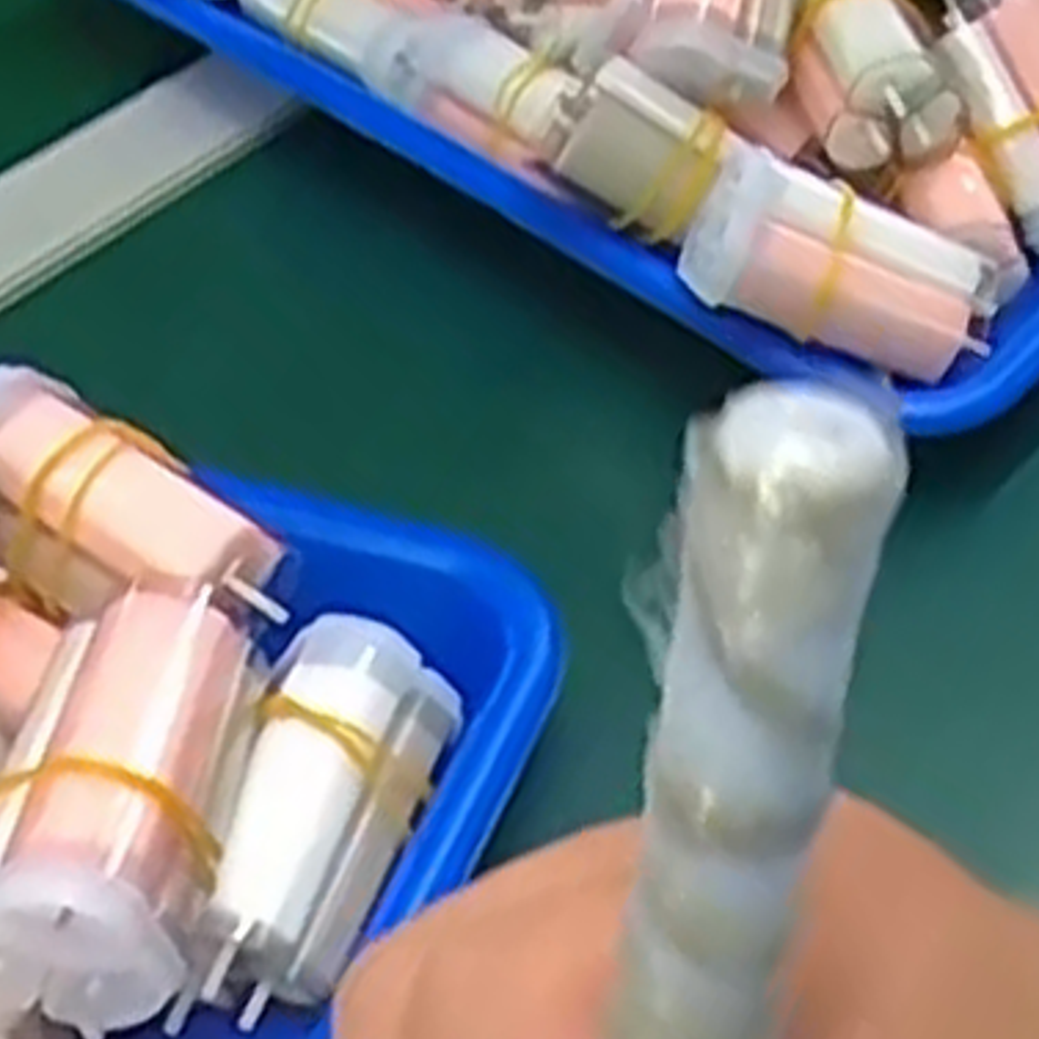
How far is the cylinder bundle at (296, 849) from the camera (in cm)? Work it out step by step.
Edge pixels: (364, 617), (178, 1032)
True span ~ 8.1 cm
Span in the image = sqrt((364 - 178)**2 + (1032 - 617)**2) = 455 px
Focal length ~ 1880 px
Distance = focal length * true span / span in the image = 1880 * 8.1 / 455 = 33.5 cm
